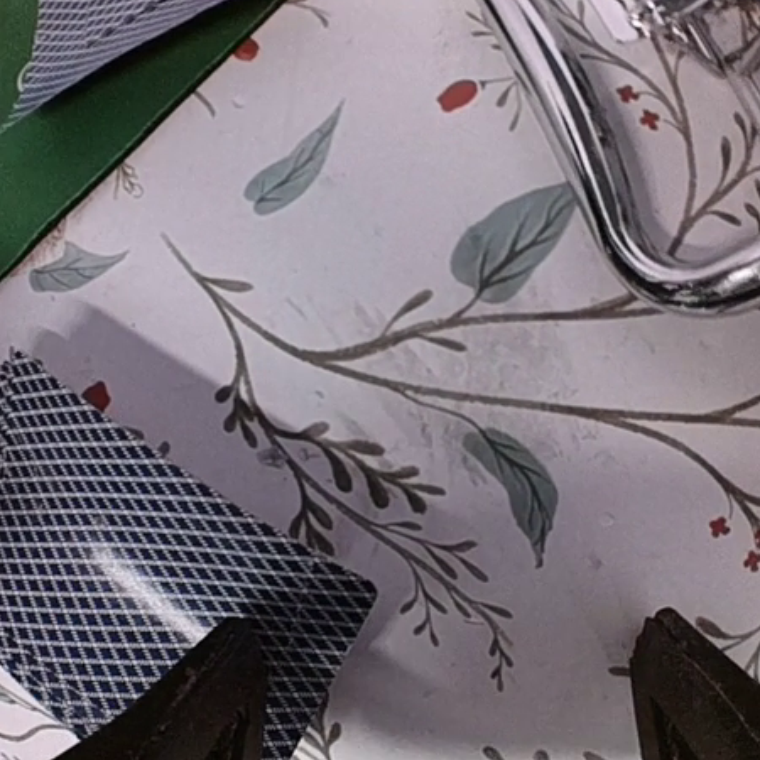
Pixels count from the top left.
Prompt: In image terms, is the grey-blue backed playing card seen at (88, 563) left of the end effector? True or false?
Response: True.

